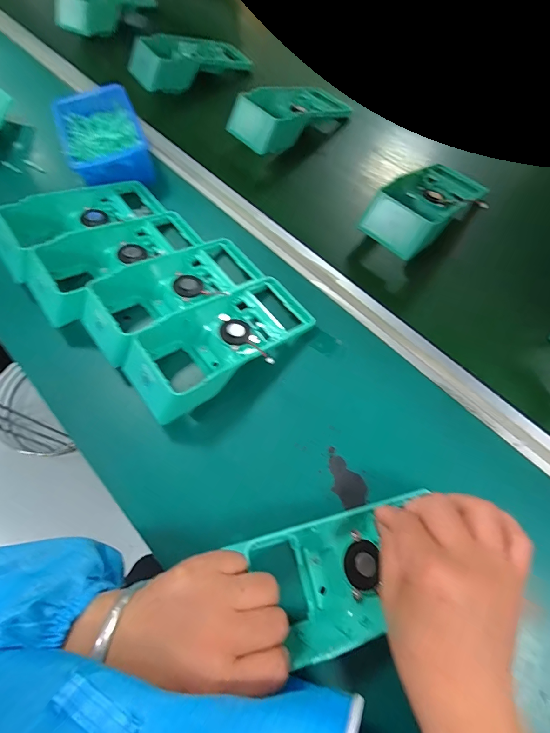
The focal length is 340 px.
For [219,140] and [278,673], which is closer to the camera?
[278,673]

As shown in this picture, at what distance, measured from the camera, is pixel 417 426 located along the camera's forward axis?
34.1cm

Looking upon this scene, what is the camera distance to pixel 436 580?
0.650 ft

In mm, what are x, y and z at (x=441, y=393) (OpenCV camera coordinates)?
(169, 28, 351)

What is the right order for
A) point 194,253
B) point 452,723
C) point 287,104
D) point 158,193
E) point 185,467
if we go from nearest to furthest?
1. point 452,723
2. point 185,467
3. point 194,253
4. point 158,193
5. point 287,104

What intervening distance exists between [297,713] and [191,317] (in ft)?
0.989

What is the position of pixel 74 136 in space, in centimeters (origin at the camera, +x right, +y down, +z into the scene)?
(-25.3, -29.0, 43.5)

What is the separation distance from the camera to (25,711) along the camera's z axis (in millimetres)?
155

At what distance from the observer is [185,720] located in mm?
161

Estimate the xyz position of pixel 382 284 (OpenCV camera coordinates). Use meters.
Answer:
(0.129, -0.098, 0.412)

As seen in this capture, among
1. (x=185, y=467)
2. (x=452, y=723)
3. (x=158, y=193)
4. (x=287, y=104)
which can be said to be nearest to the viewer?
(x=452, y=723)

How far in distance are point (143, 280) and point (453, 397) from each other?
353 mm

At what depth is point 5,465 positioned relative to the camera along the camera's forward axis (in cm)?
105.1

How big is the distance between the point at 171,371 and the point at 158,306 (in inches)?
3.01

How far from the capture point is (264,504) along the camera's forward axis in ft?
1.024

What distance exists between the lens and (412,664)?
199 millimetres

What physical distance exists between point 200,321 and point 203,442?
123 mm

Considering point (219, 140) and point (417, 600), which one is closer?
point (417, 600)

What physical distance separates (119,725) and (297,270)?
38.9 centimetres

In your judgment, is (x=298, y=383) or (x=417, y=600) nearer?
(x=417, y=600)

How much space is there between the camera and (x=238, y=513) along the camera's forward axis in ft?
1.004

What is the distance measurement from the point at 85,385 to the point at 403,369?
1.094 feet

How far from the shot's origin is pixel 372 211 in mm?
401
